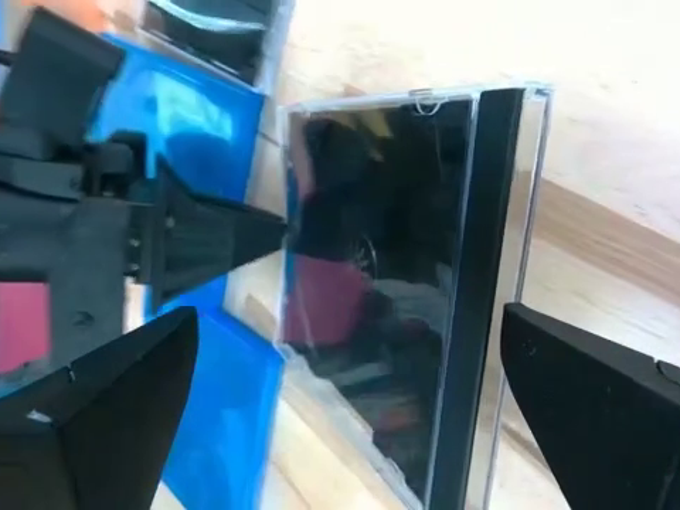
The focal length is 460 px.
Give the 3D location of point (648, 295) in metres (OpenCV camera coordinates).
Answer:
(0.096, 0.013, 0.148)

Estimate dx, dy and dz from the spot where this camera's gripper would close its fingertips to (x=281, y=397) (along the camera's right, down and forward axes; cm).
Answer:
(-3.9, 6.5, 16.0)

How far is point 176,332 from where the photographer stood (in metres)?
0.089

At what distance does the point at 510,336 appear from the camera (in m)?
0.103

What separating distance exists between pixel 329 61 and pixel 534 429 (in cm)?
17.4

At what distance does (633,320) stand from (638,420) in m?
0.097

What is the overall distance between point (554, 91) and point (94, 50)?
15.9 cm

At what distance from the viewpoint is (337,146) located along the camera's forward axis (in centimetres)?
18.4

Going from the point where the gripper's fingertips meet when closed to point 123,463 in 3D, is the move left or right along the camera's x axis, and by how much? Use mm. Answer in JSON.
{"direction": "left", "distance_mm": 38}

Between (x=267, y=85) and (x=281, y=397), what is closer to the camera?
(x=267, y=85)

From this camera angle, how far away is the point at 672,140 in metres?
0.138

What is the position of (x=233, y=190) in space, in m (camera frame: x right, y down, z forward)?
(-0.057, -0.034, 0.242)

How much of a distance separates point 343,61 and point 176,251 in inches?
4.39

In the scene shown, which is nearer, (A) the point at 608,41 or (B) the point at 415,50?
(A) the point at 608,41

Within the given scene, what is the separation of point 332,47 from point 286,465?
234 mm

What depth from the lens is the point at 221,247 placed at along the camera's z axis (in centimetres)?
18.0

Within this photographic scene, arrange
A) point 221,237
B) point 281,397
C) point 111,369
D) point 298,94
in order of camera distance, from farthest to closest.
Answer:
point 281,397
point 298,94
point 221,237
point 111,369

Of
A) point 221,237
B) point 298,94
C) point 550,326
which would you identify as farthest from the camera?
point 298,94

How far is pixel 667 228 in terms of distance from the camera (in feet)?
0.466

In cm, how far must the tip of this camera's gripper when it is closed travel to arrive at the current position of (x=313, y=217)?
9.7

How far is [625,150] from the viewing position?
5.72 inches

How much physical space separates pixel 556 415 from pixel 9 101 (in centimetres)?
18.5

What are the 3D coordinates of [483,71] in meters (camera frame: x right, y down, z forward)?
(0.051, -0.066, 0.168)

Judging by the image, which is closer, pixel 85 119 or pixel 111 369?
pixel 111 369

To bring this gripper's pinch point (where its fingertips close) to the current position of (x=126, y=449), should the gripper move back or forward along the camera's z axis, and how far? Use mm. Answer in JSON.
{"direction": "back", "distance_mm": 39}

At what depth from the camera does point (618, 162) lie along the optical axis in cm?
14.7

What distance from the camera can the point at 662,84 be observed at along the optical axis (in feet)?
0.448
